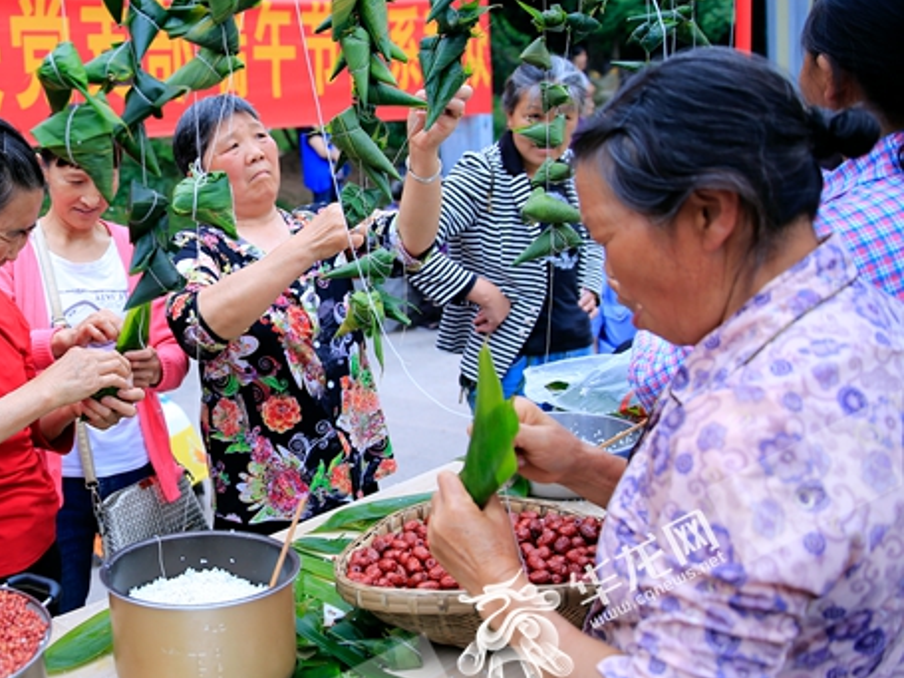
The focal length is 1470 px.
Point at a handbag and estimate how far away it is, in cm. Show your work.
Position in the image: (130, 500)
Endpoints: (34, 229), (153, 535)
Size in pixels = sqrt((153 - 34)**2 + (535 - 229)**2) = 328 px
Physical size ~ 62.1 cm
Distance from the camera = focal length * physical size / size in pixels = 1470 * 62.1 / 328 = 278.3 cm
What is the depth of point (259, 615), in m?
1.91
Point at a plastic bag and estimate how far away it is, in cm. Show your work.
Position in the image: (581, 382)
Endpoints: (525, 386), (626, 380)
Size in pixels = sqrt((626 - 525)**2 + (386 - 380)**2) = 101 px
Physical size ~ 19.9 cm
Distance from the camera = focal length * physical size / size in pixels = 1470 * 19.9 / 101 = 289.6 cm
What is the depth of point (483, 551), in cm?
178.4
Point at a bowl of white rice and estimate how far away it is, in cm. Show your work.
Position in the image: (201, 623)
Endpoints: (112, 629), (295, 615)
Size in pixels = sqrt((295 - 112)**2 + (629 - 615)**2) = 184 px
Physical size ~ 24.1 cm
Distance from the camera = focal length * physical size / size in pixels = 1470 * 24.1 / 184 = 192.5 cm
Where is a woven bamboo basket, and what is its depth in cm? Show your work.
Position in the image: (444, 603)
Endpoints: (340, 591), (593, 585)
Size in pixels = sqrt((593 - 340)**2 + (591 - 585)**2) = 253 px
Physical size ~ 35.3 cm
Distance from the camera = focal length * physical size / size in pixels = 1470 * 35.3 / 253 = 205.1 cm
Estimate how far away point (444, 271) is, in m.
3.53
